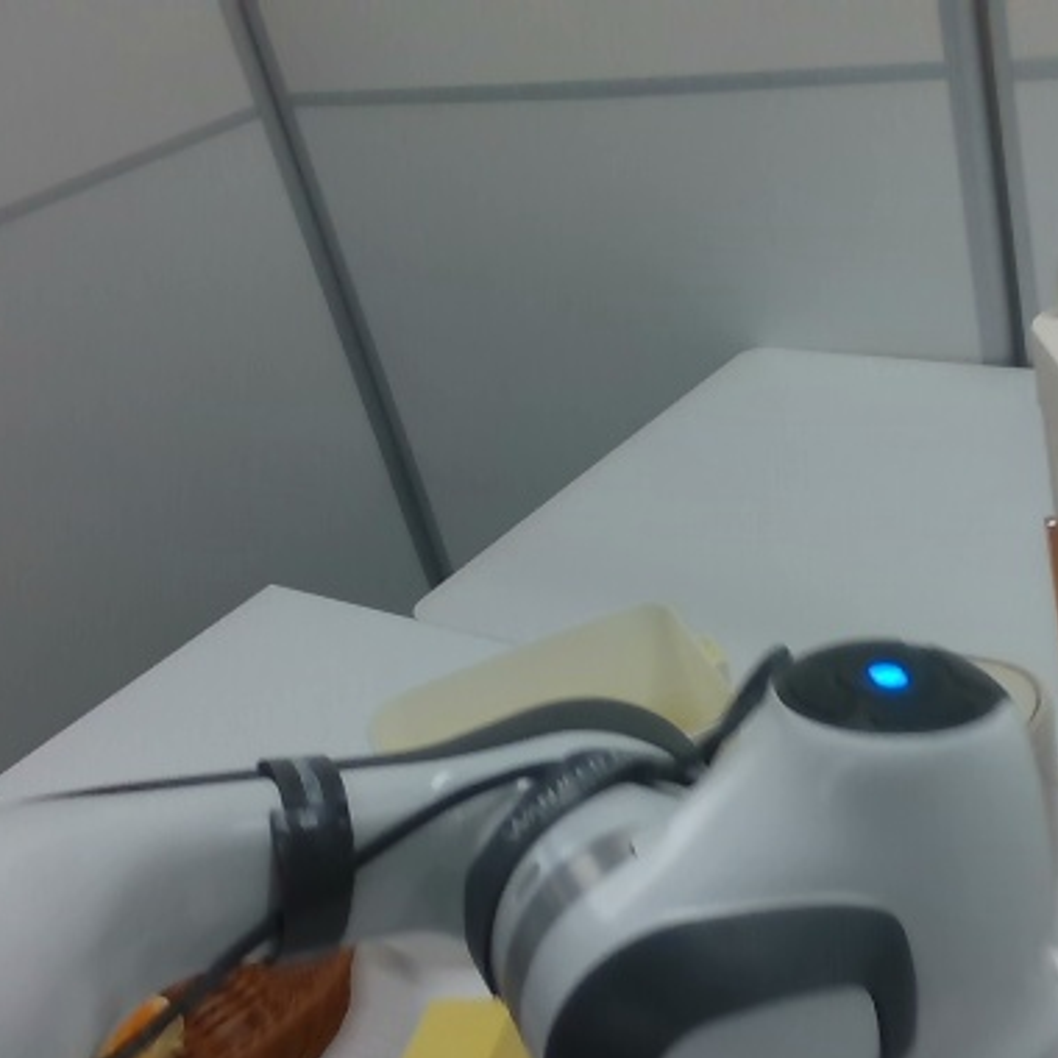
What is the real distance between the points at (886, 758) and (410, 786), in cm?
16.9
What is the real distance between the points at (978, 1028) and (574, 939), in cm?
13.2
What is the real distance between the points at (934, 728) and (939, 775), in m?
0.014
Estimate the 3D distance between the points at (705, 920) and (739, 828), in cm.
2.9
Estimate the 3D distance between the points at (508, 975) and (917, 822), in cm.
13.3
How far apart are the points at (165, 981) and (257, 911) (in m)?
0.034
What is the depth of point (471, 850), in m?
0.555
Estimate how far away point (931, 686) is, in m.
0.500
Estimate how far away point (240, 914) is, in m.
0.533
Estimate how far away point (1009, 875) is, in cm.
49.9
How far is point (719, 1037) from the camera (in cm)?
46.7
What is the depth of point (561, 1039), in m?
0.476
